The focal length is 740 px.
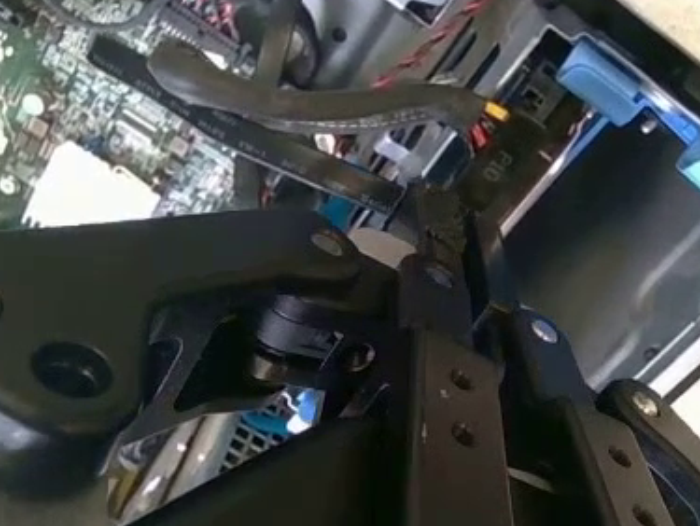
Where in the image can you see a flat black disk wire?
(273, 103)

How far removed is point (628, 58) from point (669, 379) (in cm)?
7.2

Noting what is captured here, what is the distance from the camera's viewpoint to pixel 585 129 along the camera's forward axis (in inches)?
6.20

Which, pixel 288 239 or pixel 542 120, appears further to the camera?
pixel 542 120

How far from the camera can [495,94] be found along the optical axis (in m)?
0.149

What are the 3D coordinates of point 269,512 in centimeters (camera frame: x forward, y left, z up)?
(7.2, 0.8, -2.4)

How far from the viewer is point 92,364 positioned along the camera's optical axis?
0.076 metres

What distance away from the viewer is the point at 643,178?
0.729ft

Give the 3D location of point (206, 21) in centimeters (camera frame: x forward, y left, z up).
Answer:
(27.9, 5.3, 8.9)

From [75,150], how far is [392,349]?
0.817 ft

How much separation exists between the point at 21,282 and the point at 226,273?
0.024 metres

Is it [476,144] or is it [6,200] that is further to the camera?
[6,200]

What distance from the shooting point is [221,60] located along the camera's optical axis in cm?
28.7

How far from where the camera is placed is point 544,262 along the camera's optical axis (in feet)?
0.809

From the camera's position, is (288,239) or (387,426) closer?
(387,426)

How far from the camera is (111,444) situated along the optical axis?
0.071 meters

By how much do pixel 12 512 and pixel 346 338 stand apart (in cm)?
5.1

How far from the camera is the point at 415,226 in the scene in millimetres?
135
